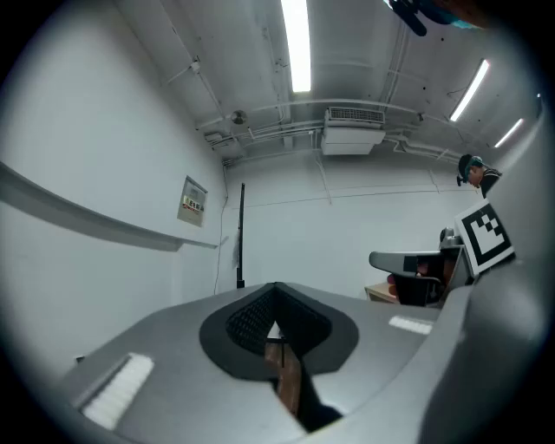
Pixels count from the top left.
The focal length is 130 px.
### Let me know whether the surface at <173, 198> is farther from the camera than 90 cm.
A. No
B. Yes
B.

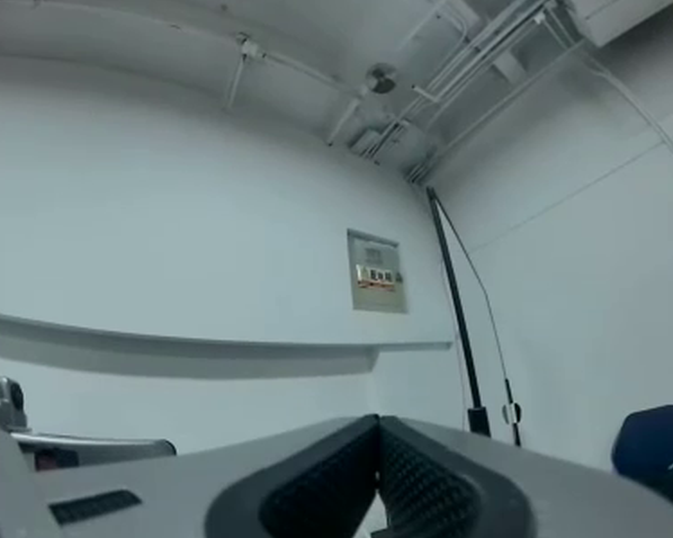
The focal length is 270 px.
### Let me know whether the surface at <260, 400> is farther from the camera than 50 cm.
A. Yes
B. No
A.

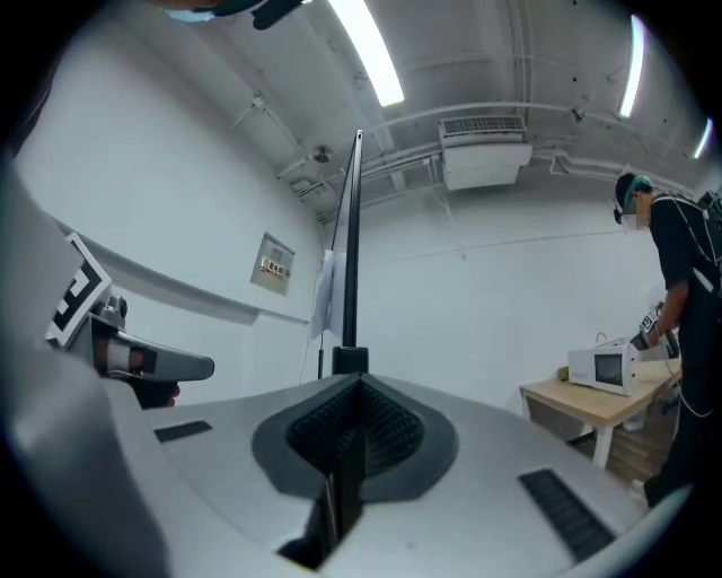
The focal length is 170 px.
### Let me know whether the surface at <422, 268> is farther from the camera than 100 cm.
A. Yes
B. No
A.

